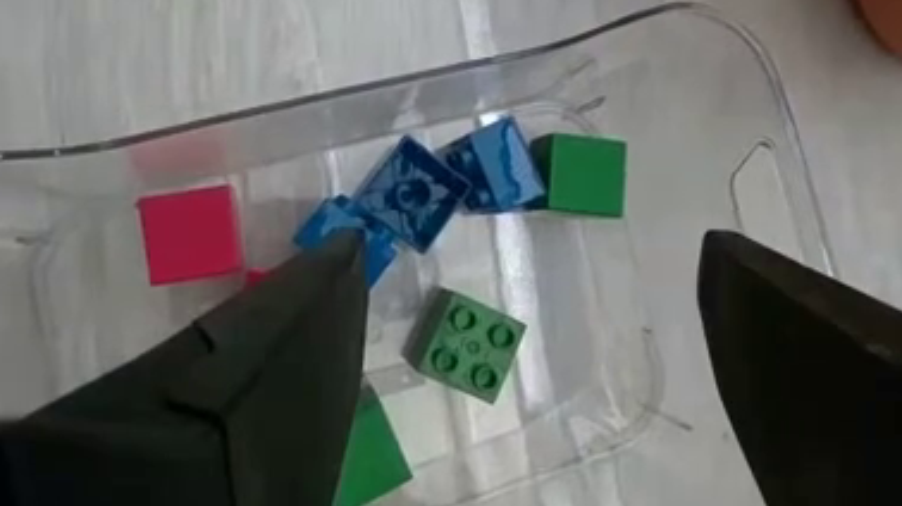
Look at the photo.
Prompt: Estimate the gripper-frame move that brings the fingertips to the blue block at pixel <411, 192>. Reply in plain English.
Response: The fingertips will meet the blue block at pixel <411, 192> after a gripper-frame move of 2.7 centimeters left, 6.4 centimeters down and 17.3 centimeters forward.

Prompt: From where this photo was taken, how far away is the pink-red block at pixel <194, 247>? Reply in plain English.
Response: The camera sees the pink-red block at pixel <194, 247> at a depth of 25.8 centimeters.

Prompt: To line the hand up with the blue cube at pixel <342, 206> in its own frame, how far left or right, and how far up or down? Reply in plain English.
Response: In the tool frame, pointing the fingers straight at the blue cube at pixel <342, 206> calls for a shift of 5.2 centimeters left and 6.5 centimeters down.

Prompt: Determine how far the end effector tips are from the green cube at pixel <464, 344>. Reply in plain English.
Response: Straight-line range from the fingertips to the green cube at pixel <464, 344>: 18.9 centimeters.

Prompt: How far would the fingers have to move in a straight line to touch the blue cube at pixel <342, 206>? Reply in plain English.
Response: The blue cube at pixel <342, 206> lies roughly 18.2 centimeters from the fingertips.

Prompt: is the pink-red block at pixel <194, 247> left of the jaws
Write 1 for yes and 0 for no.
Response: 1

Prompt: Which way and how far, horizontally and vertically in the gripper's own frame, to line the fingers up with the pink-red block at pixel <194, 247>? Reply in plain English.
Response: The sideways and vertical offset from the gripper's axis to the pink-red block at pixel <194, 247> is 9.8 centimeters left and 6.7 centimeters down.

